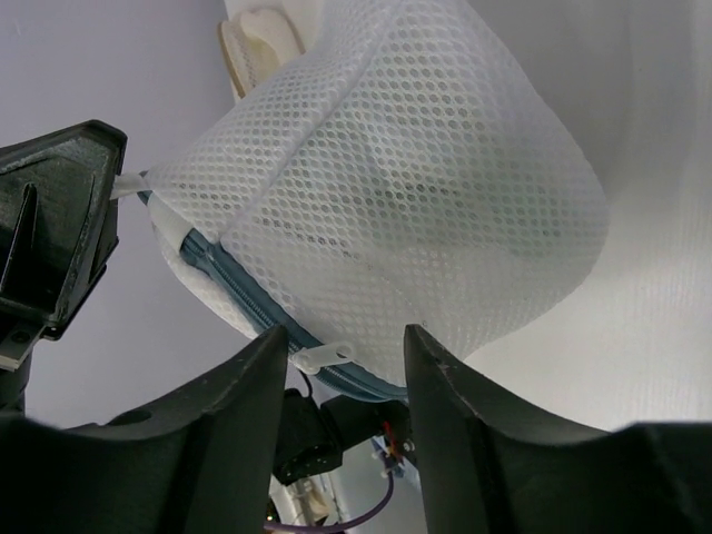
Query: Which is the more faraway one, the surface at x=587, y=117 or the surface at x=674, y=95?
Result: The surface at x=587, y=117
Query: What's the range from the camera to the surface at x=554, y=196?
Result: Roughly 14.9 cm
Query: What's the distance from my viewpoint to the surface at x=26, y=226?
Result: Roughly 16.5 cm
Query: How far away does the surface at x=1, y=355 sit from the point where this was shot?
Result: Roughly 16.9 cm
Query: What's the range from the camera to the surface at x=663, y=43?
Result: Roughly 15.9 cm
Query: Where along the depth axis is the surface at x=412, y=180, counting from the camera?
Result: Roughly 14.7 cm
